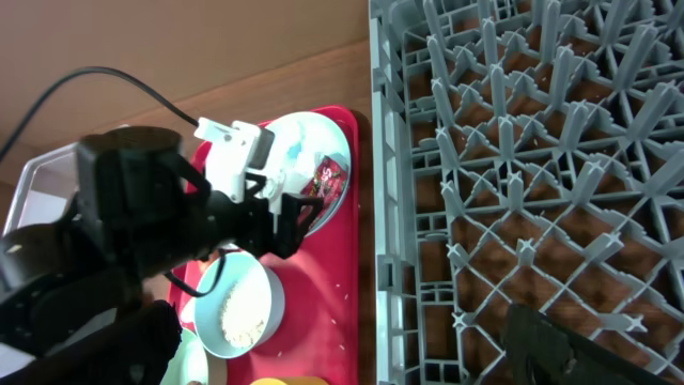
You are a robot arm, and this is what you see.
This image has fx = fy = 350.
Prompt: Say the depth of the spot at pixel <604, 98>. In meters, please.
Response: The camera is 0.327 m from the spot at pixel <604, 98>.

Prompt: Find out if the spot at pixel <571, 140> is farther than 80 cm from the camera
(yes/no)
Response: No

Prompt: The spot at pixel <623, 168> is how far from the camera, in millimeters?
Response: It's about 294 mm away.

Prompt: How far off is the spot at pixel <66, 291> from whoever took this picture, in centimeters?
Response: 22.4 cm from the camera.

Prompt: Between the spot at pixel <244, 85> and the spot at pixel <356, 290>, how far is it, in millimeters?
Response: roughly 408 mm

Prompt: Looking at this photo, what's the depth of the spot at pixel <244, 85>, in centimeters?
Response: 59.9 cm or so.

